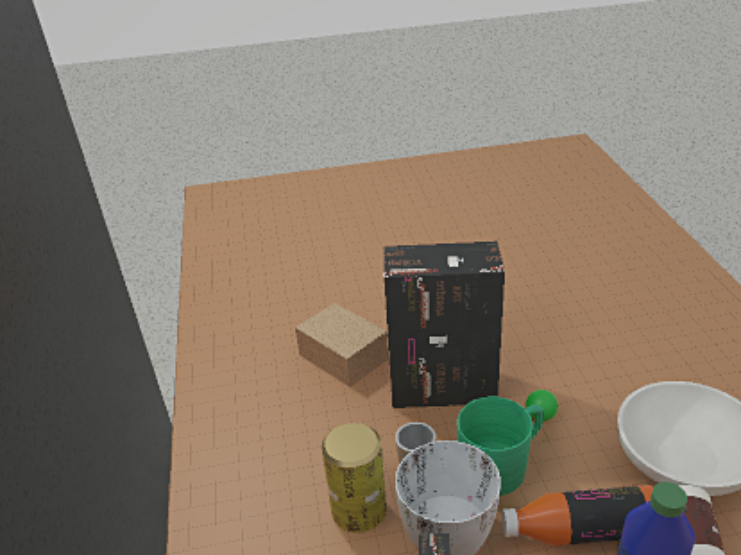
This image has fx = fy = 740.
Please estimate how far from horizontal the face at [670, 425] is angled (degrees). About 26 degrees
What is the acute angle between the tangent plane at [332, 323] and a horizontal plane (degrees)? About 0 degrees
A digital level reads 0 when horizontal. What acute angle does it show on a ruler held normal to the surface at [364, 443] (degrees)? About 90 degrees
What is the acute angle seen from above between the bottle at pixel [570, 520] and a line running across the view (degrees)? About 2 degrees
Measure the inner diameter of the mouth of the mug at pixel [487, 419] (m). About 0.085 m
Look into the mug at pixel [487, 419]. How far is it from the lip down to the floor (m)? About 0.076 m
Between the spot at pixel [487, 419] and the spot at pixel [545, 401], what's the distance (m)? About 0.087 m
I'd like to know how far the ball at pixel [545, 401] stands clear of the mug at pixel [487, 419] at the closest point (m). About 0.025 m
